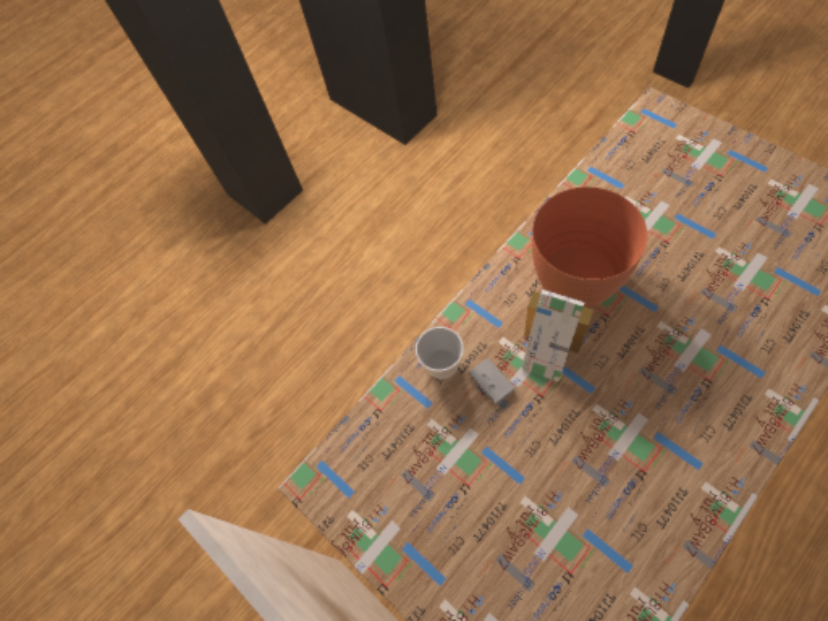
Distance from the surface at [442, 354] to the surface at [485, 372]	9.7 cm
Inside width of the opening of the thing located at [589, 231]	20.2 cm
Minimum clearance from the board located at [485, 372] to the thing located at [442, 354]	2.3 cm
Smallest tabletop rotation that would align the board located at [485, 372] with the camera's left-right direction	53°
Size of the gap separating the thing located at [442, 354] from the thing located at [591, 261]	19.6 cm
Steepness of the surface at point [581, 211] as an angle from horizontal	83°
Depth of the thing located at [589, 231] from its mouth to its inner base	16.5 cm
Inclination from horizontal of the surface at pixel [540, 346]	64°
